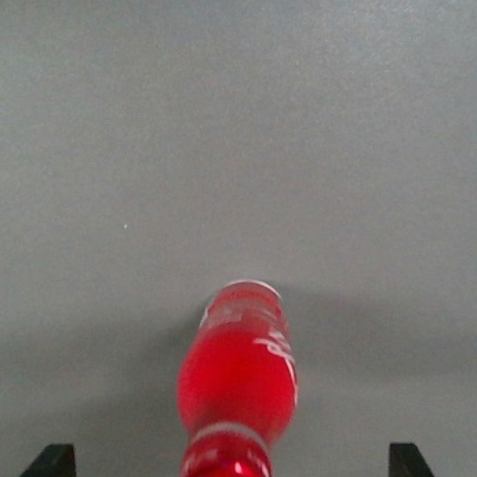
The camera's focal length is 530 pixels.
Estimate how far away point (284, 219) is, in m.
0.318
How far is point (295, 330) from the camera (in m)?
0.331
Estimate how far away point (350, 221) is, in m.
0.319
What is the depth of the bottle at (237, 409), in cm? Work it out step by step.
Real size ~ 4.4 cm
Edge pixels: (179, 409), (294, 409)
Size in the image = 294 - 179 = 115 px
Distance from the camera = focal length * real size / size in the image = 530 * 4.4 / 115 = 20.3 cm
